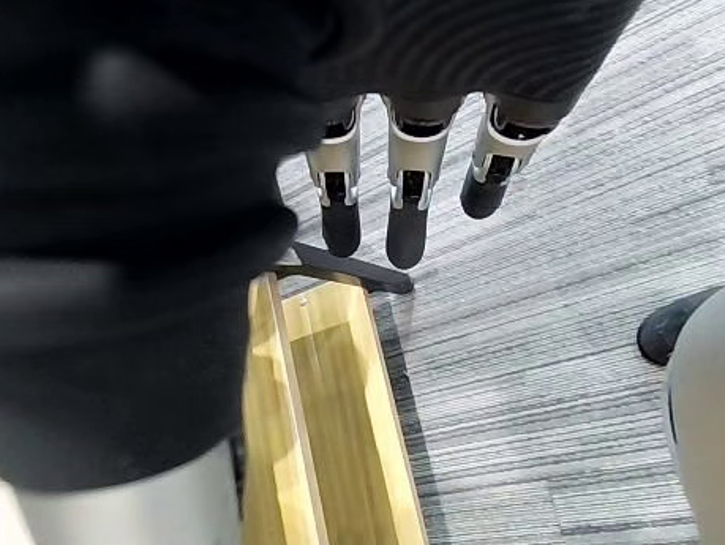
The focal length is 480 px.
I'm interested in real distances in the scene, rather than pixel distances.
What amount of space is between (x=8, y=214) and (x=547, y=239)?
574 mm

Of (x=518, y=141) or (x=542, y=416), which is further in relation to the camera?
(x=542, y=416)

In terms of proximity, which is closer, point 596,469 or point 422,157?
point 422,157

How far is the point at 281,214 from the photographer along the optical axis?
0.190 ft

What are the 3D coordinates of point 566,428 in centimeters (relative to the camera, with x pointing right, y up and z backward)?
(23.1, -17.7, -52.6)

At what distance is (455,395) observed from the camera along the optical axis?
1.956 feet

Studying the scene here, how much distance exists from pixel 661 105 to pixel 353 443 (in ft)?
1.669

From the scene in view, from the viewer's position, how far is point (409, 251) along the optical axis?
18.1 cm

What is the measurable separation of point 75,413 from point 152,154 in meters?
0.027

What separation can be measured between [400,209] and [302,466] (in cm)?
30.0

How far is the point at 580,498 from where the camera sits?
0.512 metres

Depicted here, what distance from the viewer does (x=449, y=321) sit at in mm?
609

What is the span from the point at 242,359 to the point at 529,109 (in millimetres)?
74

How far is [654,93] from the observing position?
0.514 metres

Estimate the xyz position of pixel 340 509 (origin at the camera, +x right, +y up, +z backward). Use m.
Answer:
(-0.024, -0.268, -0.534)

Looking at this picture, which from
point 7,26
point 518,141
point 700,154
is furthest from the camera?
point 700,154

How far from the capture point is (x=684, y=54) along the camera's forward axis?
503mm

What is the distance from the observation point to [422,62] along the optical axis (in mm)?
68

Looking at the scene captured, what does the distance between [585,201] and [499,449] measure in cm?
30.9

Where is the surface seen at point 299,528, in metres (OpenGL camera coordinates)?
(-0.050, -0.205, -0.378)

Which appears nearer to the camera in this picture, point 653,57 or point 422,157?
point 422,157

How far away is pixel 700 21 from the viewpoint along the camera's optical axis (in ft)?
1.638

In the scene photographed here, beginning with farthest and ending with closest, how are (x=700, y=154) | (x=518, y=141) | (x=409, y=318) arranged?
1. (x=409, y=318)
2. (x=700, y=154)
3. (x=518, y=141)
